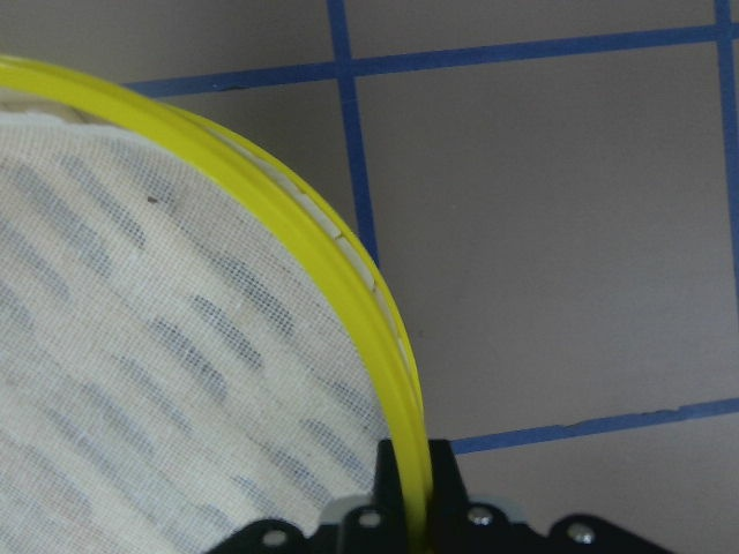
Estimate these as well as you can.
**Out of pixel (360, 511) and pixel (506, 245), which is closer in?
1: pixel (506, 245)
2: pixel (360, 511)**
2

**What distance separates pixel (445, 245) from the camera?
1: 54 centimetres
2: 33 centimetres
3: 20 centimetres**
2

**Camera distance of pixel (555, 241)?
1: 47 centimetres
2: 66 centimetres
3: 33 centimetres
4: 93 centimetres**
3

**What is the distance between the camera and pixel (7, 285)?
1: 25 centimetres
2: 16 centimetres
3: 9 centimetres**
2

**Pixel (240, 275): more than 30 centimetres from the lens or not?
1: No
2: Yes**
1

**how far away is pixel (506, 245) from pixel (445, 245)
1: 4 centimetres
2: 8 centimetres
3: 16 centimetres**
1

